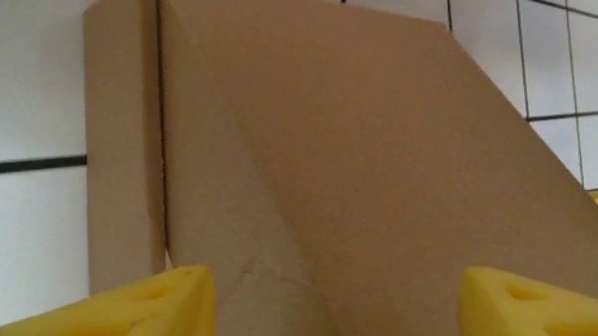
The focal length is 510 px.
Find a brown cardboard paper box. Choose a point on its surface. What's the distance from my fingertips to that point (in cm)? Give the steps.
Where the fingertips would meet: at (335, 289), depth ≈ 9.4 cm
Brown cardboard paper box: at (320, 151), depth ≈ 13.2 cm
Ahead = object depth - fingertip depth = 13.2 - 9.4 = 3.8 cm
Right of the fingertips ≈ -0.3 cm
Down from the fingertips ≈ -2.2 cm
Total distance = √(ahead² + right² + down²) = √(3.8² + (-0.3)² + (-2.2)²) = 4.4 cm
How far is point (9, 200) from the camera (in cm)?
15.9
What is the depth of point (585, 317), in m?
0.071
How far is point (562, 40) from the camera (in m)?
0.465
